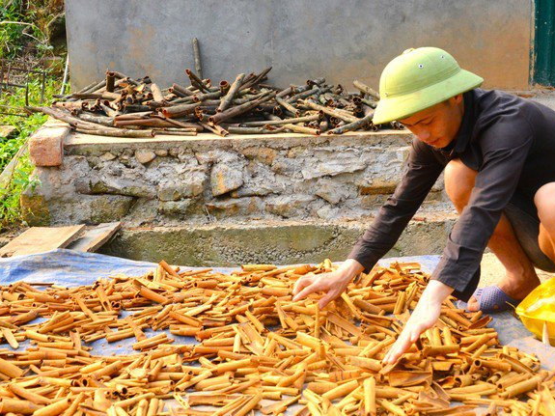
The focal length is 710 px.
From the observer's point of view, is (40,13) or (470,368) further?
(40,13)

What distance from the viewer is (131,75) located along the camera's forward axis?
6393 millimetres

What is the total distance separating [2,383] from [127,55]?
168 inches

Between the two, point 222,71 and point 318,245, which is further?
point 222,71

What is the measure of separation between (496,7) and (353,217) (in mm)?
2647

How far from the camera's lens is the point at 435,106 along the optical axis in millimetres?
2589

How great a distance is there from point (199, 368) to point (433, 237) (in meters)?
2.78

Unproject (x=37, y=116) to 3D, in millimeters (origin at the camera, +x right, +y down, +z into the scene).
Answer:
(-2251, -859, 6618)

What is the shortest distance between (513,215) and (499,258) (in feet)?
0.94

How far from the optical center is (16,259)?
386 cm

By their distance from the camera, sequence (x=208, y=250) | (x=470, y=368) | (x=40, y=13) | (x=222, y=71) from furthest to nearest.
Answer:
(x=40, y=13) > (x=222, y=71) > (x=208, y=250) > (x=470, y=368)

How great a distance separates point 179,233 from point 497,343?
2.70 metres

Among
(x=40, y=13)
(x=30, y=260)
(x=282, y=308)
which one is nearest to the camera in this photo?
(x=282, y=308)

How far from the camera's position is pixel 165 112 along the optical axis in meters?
5.20

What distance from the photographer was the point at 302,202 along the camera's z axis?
509cm

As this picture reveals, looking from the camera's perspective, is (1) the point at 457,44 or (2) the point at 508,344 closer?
(2) the point at 508,344

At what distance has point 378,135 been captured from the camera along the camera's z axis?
4997 millimetres

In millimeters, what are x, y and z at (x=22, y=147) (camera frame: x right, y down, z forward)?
(-2129, -508, 5903)

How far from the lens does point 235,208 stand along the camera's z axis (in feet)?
16.7

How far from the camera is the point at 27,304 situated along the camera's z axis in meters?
3.29

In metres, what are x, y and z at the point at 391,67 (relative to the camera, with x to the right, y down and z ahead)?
(0.42, -0.51, 2.58)

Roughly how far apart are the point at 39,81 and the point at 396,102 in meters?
7.63

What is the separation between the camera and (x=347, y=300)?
3.05m
